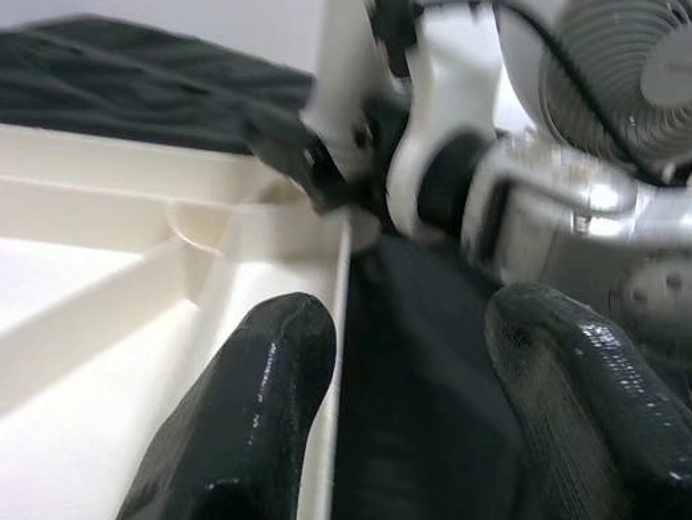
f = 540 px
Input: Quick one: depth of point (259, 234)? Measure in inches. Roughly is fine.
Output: 10 inches
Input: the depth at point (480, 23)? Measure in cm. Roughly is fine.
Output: 20 centimeters
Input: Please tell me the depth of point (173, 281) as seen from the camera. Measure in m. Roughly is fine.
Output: 0.25 meters
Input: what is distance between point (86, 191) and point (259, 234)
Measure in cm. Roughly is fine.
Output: 9 centimeters
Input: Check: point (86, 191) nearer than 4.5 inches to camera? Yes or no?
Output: no
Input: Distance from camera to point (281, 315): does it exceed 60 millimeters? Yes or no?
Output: yes
